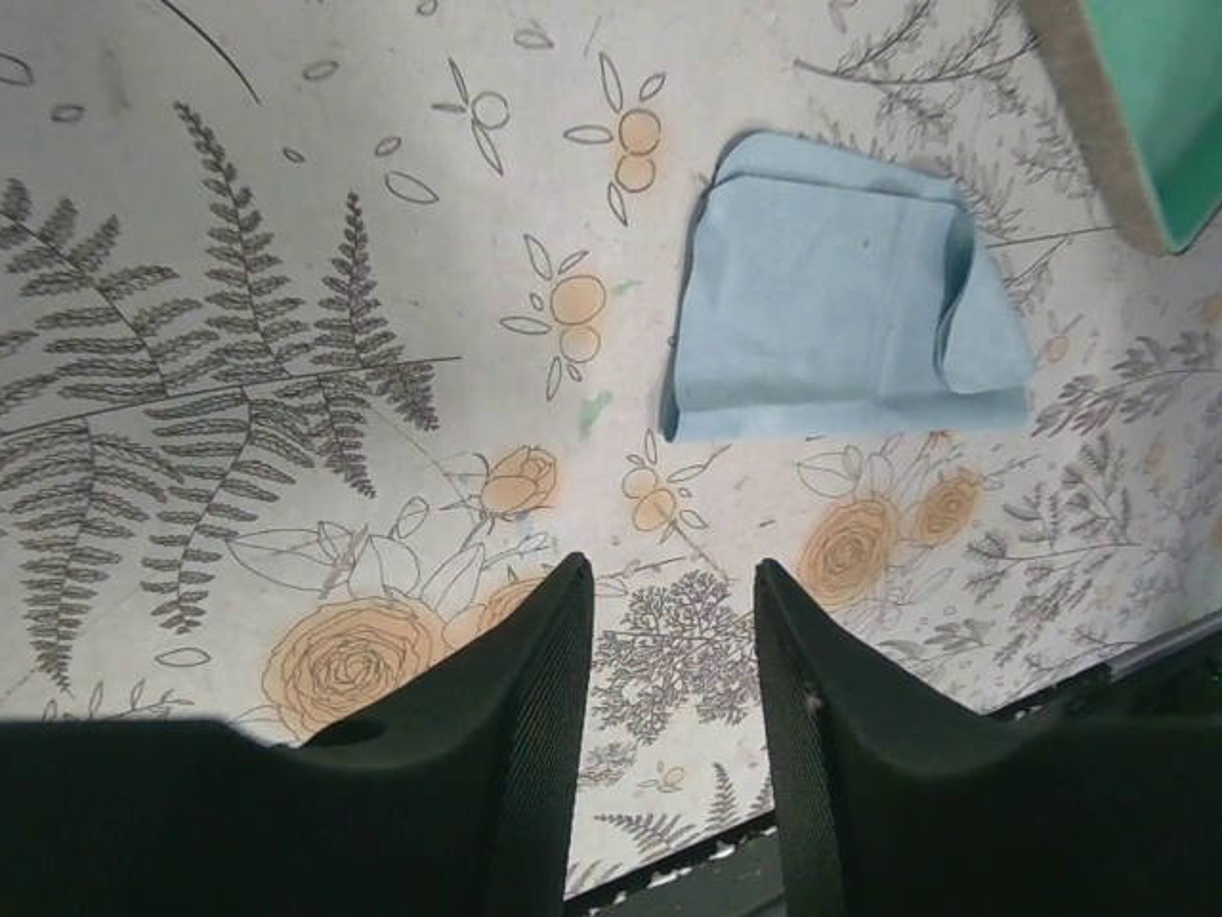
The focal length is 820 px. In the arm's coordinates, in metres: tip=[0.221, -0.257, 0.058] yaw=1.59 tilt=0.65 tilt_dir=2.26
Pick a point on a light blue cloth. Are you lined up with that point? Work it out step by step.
Light blue cloth: at (848, 325)
Where the gripper would land if lowered straight down: (556, 450)
Error right in the image ≈ 0.083 m
Error up in the image ≈ 0.017 m
Image right, in the arm's axes = (cos(yaw), sin(yaw)) = (cos(1.59), sin(1.59)) = (-0.019, 1.000)
Image up, in the arm's axes = (-sin(yaw), cos(yaw)) = (-1.000, -0.019)
Move = error right × image right + error up × image up = 0.083 × (-0.019, 1.000) + 0.017 × (-1.000, -0.019) = (-0.019, 0.083) m
Goal = tip + move = (0.221, -0.257) + (-0.019, 0.083) = (0.202, -0.174) m
Length of the move = √((-0.019)² + 0.083²) = 0.085 m
Lined up (within 0.02 m)? 0.085 ≥ 0.02, so no
